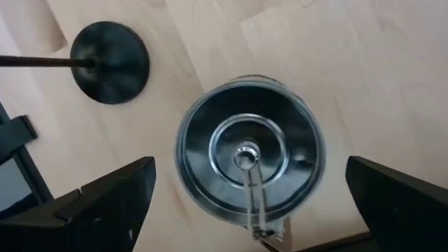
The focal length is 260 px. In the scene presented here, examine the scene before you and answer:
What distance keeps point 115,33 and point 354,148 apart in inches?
8.82

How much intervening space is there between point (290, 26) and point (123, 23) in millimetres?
142

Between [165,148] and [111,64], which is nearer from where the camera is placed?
[111,64]

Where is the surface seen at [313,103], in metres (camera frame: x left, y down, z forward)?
(-0.075, -0.019, 0.220)

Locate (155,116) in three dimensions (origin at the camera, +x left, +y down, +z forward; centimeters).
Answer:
(6.3, -0.9, 24.2)

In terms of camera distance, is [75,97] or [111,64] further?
[75,97]

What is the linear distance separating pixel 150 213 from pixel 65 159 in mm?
103

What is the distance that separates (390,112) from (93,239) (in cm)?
22.8

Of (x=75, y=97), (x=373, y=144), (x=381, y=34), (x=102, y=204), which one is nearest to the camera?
(x=102, y=204)

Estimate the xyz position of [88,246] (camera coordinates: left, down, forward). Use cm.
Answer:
(3.4, 3.0, 6.6)

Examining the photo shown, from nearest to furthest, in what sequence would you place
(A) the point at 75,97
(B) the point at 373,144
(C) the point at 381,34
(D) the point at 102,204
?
(D) the point at 102,204 < (C) the point at 381,34 < (B) the point at 373,144 < (A) the point at 75,97

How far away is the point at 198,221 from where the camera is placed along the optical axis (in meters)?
0.264

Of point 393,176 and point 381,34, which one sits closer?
point 393,176

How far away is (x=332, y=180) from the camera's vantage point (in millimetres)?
234

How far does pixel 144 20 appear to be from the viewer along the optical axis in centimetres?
22.2

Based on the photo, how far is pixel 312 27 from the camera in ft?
0.674

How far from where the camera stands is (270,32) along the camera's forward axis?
21.1cm

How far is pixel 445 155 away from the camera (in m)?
0.214

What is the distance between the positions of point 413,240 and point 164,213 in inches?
9.11

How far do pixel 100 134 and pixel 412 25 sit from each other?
282 millimetres

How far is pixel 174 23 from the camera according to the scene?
21.9 centimetres

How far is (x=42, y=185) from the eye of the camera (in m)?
0.266

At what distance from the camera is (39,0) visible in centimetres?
23.0
